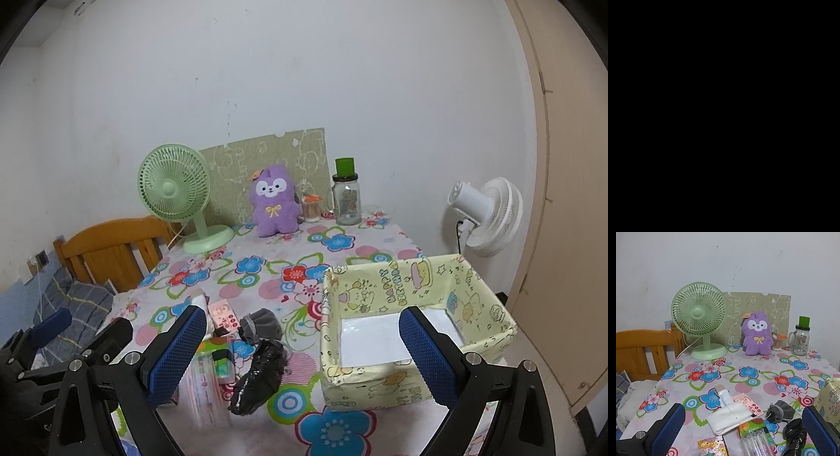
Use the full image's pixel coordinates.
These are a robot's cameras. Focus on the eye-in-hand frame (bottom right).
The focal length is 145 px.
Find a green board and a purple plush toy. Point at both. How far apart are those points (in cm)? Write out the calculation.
Green board: at (761, 308), depth ~ 70.0 cm
Purple plush toy: at (758, 335), depth ~ 63.6 cm
Difference across the image ~ 16.0 cm
Depth difference = 70.0 - 63.6 = 6.4 cm
Straight-line distance = sqrt(difference across the image**2 + depth difference**2) = sqrt(16.0**2 + 6.4**2) = 17.2 cm
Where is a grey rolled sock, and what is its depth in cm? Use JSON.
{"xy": [780, 411], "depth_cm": 29.3}
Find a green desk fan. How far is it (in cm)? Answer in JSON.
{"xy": [700, 317], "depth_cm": 48.7}
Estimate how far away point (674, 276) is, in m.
0.593
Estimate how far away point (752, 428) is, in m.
0.268
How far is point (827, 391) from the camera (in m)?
0.279
